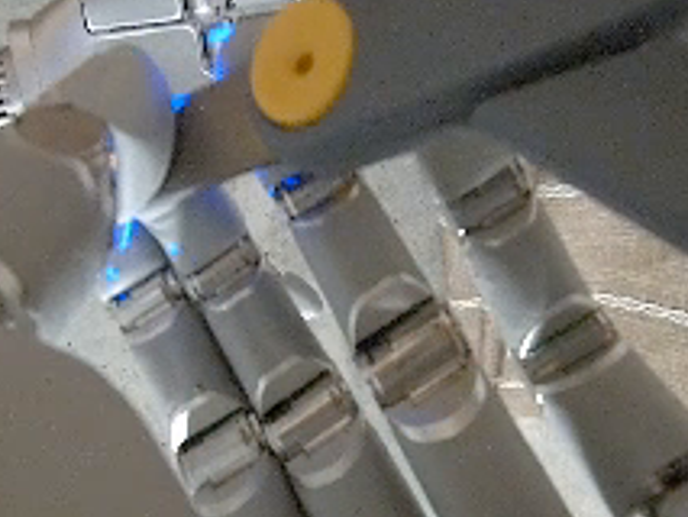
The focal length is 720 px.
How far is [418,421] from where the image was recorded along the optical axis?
0.340 ft

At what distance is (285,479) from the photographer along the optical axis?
10.9cm

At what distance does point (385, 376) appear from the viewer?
0.106m

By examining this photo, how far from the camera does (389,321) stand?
0.109 m

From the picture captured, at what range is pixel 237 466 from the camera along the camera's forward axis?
10.9 centimetres

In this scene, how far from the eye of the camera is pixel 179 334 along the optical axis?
0.120 metres

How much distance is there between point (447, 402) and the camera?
0.104m

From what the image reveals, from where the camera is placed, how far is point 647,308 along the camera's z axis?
680 mm

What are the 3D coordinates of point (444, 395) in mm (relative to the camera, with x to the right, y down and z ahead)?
(15, 19, 105)

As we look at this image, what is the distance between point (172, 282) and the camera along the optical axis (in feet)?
0.404
